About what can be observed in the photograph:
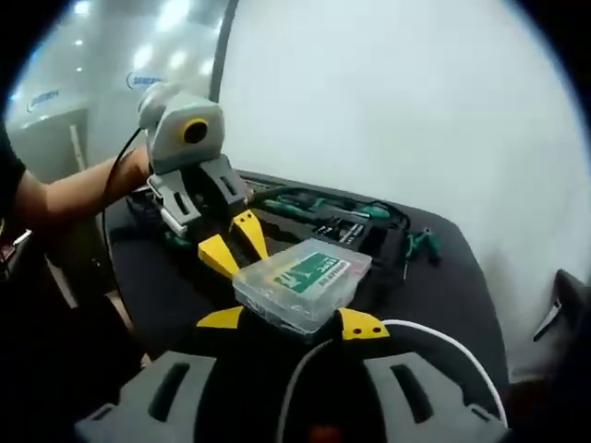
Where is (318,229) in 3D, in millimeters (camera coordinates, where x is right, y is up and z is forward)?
(36, -12, 279)

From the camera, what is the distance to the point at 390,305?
6.46 inches

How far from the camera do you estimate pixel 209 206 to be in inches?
7.29

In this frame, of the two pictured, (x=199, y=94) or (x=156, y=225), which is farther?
(x=199, y=94)

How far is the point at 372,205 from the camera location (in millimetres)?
393

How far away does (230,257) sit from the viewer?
15.0cm

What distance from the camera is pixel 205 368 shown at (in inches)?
1.94

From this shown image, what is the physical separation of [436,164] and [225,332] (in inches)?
26.46

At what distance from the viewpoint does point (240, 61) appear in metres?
0.80

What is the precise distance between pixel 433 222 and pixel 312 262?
44.9 cm

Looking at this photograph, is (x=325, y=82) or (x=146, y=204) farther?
(x=325, y=82)

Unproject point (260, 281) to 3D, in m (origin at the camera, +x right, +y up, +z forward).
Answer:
(-0.021, -0.040, 0.124)

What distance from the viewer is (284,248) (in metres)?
0.22

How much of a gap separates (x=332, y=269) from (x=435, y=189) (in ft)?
1.89

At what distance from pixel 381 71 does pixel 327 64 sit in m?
0.22

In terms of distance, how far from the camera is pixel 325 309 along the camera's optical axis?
10.2cm

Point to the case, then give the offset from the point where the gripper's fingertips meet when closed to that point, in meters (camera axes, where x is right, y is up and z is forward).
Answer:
(303, 280), offset (-0.005, 0.015, 0.000)

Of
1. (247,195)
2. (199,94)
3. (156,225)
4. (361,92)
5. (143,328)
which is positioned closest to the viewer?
(143,328)
